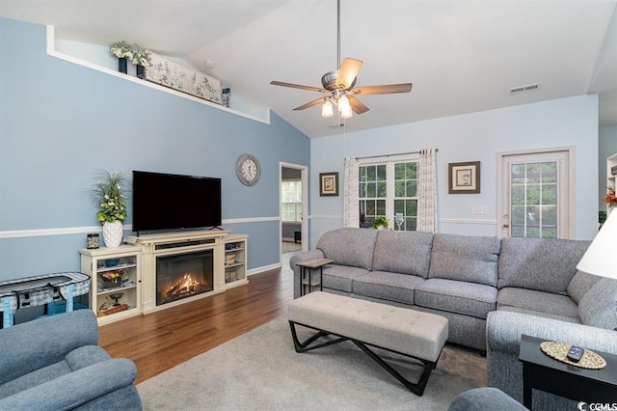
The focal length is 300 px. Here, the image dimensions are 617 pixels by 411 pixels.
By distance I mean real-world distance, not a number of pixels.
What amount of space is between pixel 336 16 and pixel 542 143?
11.7 feet

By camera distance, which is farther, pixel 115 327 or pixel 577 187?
pixel 577 187

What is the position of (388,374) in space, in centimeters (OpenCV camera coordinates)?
(60, 127, 223)

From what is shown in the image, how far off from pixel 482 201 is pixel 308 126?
3582mm

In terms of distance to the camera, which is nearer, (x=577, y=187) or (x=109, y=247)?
(x=109, y=247)

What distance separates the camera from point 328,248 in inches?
155

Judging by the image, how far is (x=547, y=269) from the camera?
104 inches

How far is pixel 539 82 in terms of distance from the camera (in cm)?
403

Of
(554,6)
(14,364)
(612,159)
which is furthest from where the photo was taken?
(612,159)

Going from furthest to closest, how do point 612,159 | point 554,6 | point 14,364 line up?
point 612,159
point 554,6
point 14,364

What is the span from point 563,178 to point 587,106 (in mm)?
1034

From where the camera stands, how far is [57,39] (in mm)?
3447

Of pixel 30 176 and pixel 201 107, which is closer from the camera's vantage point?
pixel 30 176

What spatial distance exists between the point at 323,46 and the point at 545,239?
3.39 metres

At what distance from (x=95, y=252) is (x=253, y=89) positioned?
346 cm

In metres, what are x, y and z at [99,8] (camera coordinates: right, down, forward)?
(-2.10, -1.98, 2.98)

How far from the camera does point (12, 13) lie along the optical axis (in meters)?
2.83

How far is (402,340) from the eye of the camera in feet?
6.47

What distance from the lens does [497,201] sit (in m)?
4.79

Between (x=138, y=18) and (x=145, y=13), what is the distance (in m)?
0.16

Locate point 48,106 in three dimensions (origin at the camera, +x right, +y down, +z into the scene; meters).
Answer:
(-2.75, -1.04, 3.13)

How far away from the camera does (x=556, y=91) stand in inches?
164

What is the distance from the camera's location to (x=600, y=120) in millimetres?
5250
